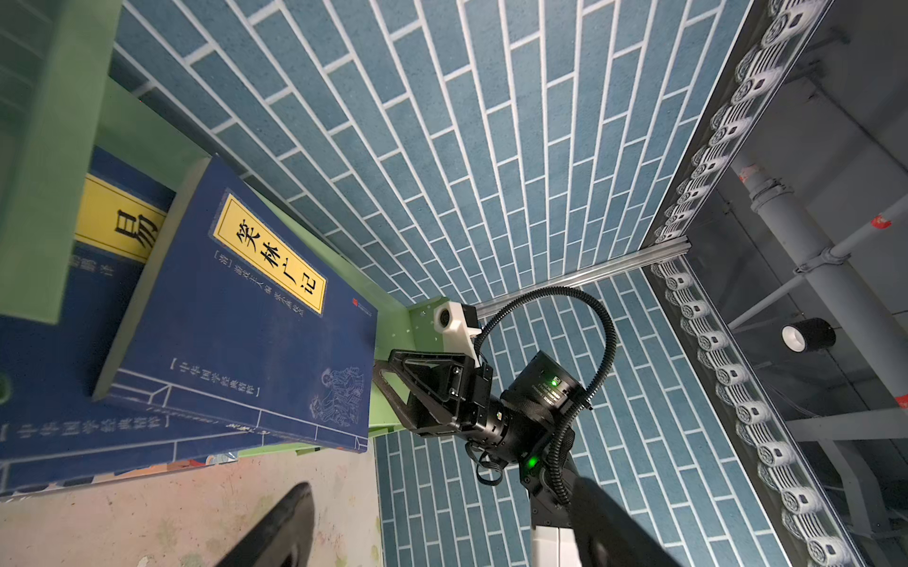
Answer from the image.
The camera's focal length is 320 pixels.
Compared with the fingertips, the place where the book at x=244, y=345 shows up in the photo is higher.
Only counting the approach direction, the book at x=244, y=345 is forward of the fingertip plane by 4 in.
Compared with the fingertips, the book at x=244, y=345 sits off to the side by 4 in to the left.
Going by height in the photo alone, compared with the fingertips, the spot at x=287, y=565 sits lower.
